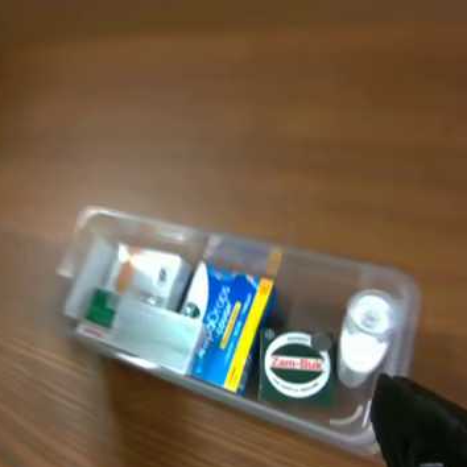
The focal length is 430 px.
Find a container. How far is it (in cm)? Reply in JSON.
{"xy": [321, 279], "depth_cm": 43.3}
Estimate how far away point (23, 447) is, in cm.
46.2
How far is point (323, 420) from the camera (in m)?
0.378
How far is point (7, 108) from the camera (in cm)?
75.5
